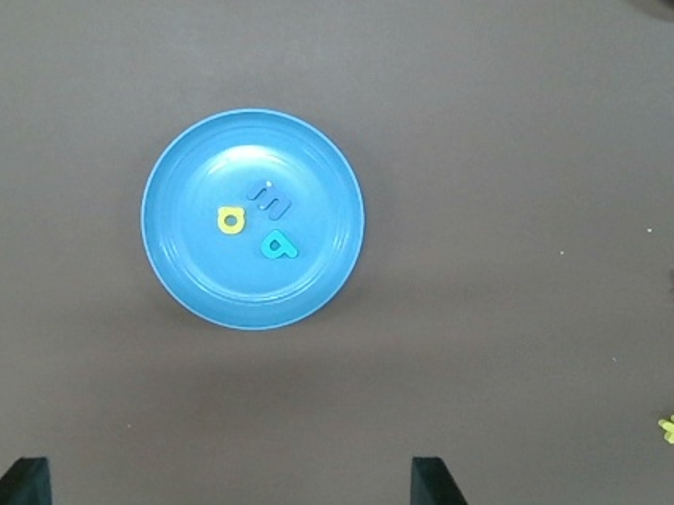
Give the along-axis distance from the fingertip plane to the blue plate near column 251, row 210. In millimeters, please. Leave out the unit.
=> 398
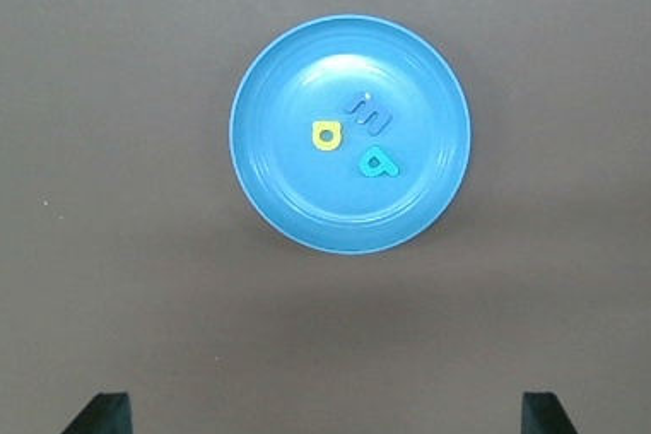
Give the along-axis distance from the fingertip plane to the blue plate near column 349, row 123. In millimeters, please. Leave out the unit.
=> 398
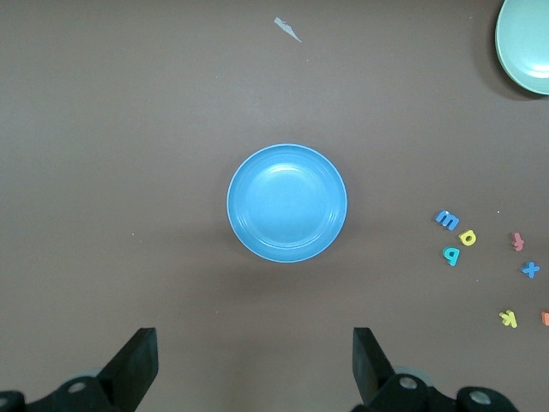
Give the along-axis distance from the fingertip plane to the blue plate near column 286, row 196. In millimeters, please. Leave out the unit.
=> 401
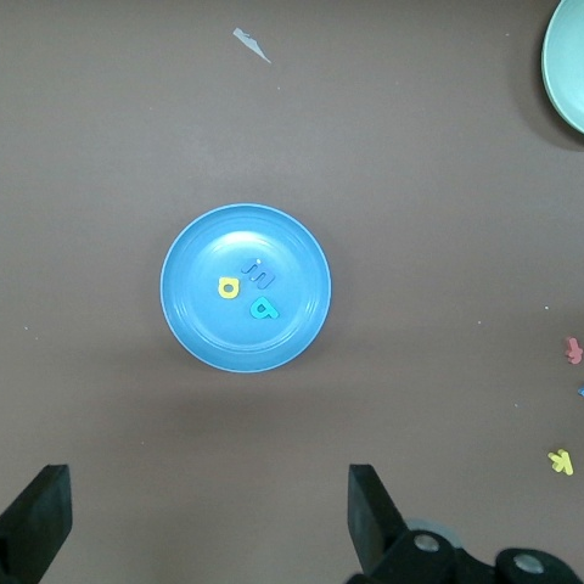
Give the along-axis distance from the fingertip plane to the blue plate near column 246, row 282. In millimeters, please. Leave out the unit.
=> 401
